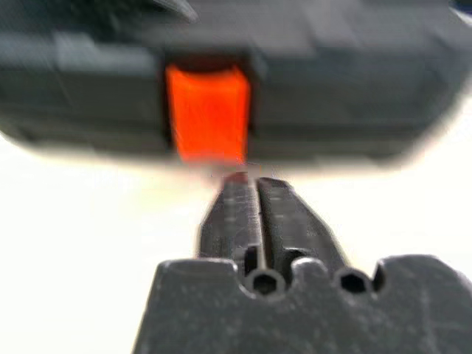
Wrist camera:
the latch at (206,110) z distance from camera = 10.7 centimetres
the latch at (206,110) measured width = 3.0 centimetres
